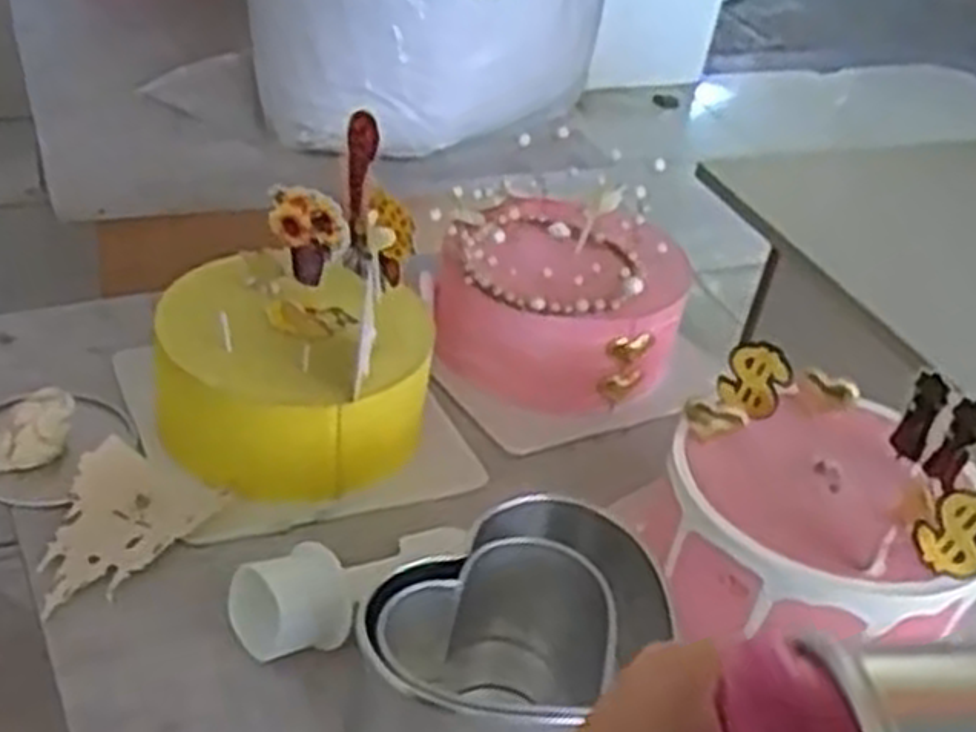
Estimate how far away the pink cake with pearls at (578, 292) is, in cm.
84.7
